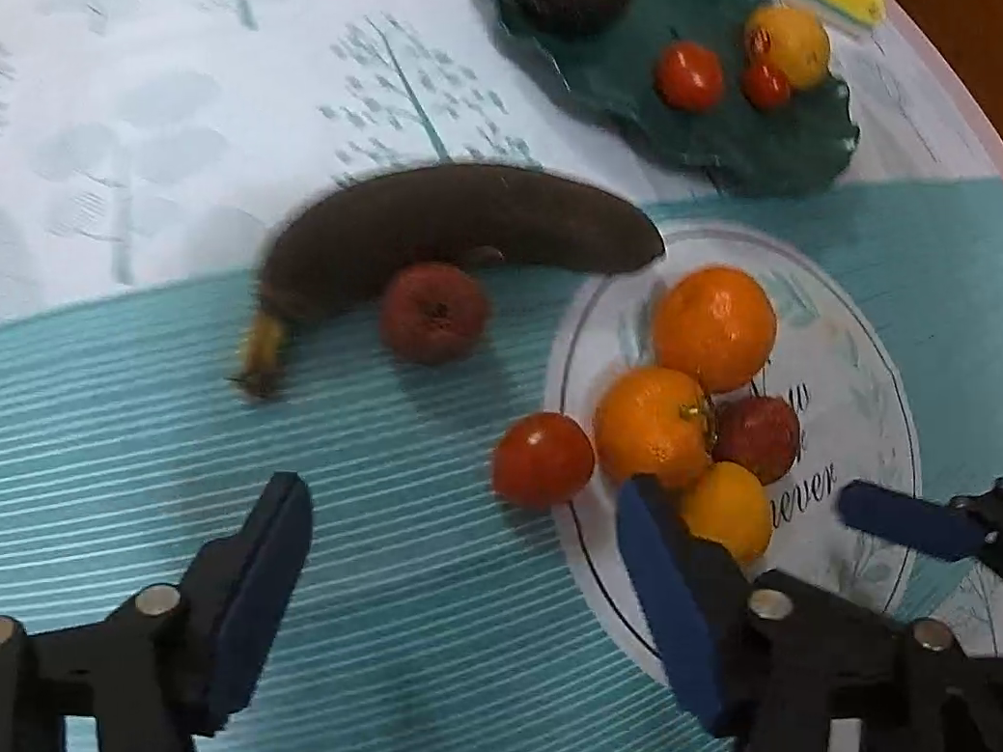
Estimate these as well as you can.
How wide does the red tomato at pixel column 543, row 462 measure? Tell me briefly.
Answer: The red tomato at pixel column 543, row 462: about 0.030 m.
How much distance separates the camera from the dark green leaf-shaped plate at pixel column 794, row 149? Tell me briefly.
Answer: Roughly 0.271 m from the viewpoint.
